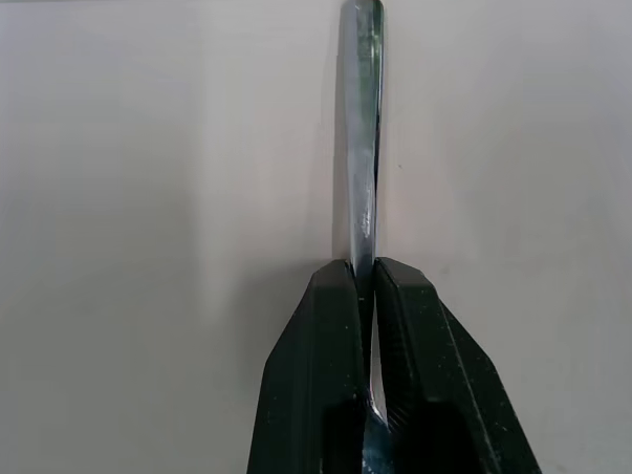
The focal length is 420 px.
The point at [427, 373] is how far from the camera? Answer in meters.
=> 0.061 m
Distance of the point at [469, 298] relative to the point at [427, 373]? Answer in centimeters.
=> 4.6 cm
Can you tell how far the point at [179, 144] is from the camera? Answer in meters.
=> 0.108 m
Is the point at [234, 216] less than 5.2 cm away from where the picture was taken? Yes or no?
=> no
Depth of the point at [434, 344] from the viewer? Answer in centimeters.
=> 6.5 cm
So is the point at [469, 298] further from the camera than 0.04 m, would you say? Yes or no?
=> yes
